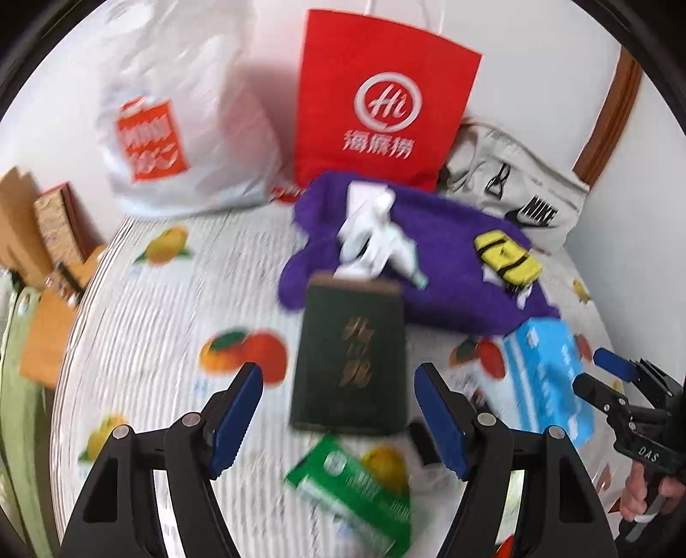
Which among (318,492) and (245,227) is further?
(245,227)

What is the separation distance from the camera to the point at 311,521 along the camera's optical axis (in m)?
0.152

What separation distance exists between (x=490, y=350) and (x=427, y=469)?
155 millimetres

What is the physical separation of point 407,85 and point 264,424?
1.301 feet

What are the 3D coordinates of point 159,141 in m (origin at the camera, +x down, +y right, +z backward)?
(-0.159, -0.181, -0.185)

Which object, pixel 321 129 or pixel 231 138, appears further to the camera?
pixel 321 129

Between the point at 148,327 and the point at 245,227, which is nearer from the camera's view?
the point at 148,327

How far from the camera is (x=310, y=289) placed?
20.1cm

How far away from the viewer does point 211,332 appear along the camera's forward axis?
0.229 m

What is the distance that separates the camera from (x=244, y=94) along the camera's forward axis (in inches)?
8.23

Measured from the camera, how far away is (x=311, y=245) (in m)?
0.251

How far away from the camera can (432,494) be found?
173mm

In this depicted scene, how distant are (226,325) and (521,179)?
0.469 metres

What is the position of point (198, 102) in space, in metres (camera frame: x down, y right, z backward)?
(-0.181, -0.130, -0.168)

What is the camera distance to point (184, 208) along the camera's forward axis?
0.284 meters

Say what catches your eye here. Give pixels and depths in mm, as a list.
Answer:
- white plastic bag [172, 129]: 178 mm
- red paper bag [377, 99]: 257 mm
- dark green book [352, 356]: 174 mm
- white quilt [163, 309]: 231 mm
- purple fluffy towel [450, 266]: 325 mm
- green packet [356, 489]: 169 mm

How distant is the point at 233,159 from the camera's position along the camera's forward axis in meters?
0.248

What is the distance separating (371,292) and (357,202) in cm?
15.2
